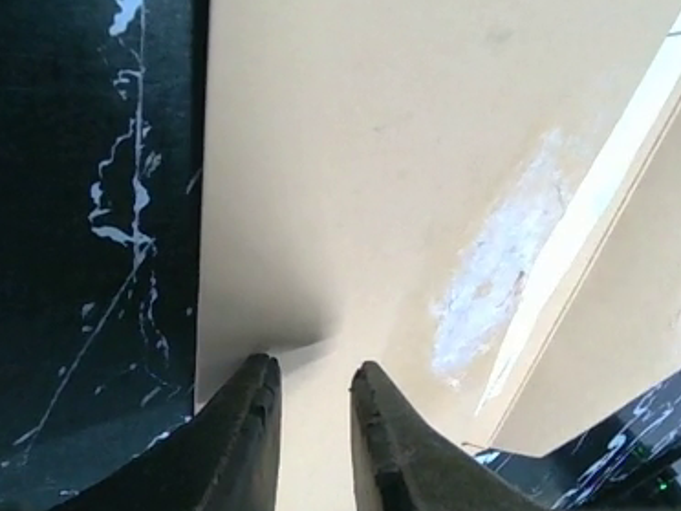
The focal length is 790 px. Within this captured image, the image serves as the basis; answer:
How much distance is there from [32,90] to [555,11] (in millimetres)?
77

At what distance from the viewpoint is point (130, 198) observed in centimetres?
10.1

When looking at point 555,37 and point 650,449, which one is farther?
point 650,449

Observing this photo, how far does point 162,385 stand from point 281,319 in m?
0.023

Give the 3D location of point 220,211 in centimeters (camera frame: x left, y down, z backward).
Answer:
(1.7, -0.6, -11.1)

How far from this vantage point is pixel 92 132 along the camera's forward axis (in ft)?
0.296

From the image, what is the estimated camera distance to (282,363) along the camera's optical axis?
0.150 meters

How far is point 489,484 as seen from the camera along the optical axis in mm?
86

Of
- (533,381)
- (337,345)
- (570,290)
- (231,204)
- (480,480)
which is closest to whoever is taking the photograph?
(480,480)

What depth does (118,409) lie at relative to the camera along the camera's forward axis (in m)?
0.133

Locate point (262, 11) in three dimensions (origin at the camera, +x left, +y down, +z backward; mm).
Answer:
(9, -28, -91)

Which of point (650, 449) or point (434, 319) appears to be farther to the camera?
point (650, 449)

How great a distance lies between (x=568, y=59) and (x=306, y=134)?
50 millimetres

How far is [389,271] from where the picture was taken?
0.484 feet

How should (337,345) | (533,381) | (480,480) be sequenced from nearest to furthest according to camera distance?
(480,480) < (337,345) < (533,381)

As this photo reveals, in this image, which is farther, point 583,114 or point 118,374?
point 583,114

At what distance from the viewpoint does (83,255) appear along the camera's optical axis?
0.339 ft

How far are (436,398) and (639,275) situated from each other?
0.062m

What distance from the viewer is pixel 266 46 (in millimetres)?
94

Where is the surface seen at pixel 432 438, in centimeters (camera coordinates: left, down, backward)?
(-1.2, 2.3, -10.0)

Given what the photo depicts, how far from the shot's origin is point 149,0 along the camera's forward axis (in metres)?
0.083

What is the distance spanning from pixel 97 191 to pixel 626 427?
1.226 ft

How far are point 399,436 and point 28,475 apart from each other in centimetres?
6.9
